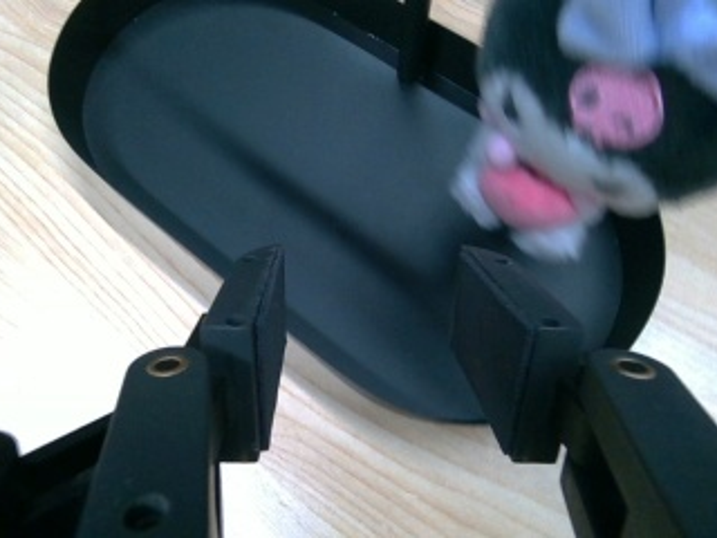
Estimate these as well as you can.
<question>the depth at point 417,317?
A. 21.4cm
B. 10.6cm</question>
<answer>A</answer>
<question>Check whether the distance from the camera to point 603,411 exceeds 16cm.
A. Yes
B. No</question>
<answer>B</answer>
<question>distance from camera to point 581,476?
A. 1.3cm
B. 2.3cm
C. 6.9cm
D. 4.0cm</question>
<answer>C</answer>
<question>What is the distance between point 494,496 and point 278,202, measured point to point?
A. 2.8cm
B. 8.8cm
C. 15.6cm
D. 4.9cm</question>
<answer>C</answer>
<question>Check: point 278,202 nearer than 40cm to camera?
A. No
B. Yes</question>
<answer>B</answer>
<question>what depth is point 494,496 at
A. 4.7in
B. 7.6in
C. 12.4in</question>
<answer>B</answer>
